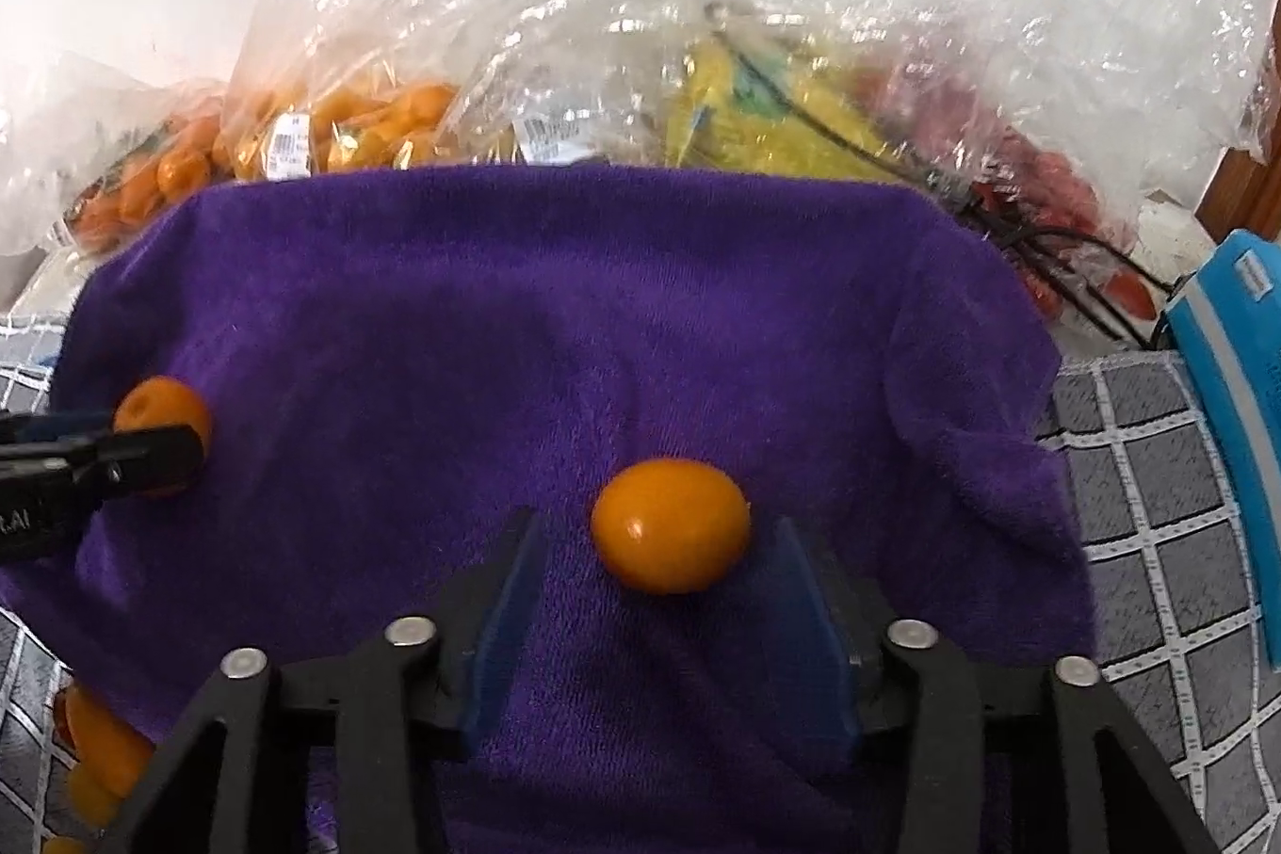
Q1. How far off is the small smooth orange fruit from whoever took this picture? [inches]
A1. 4.8 in

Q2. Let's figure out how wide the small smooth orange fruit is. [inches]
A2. 1.4 in

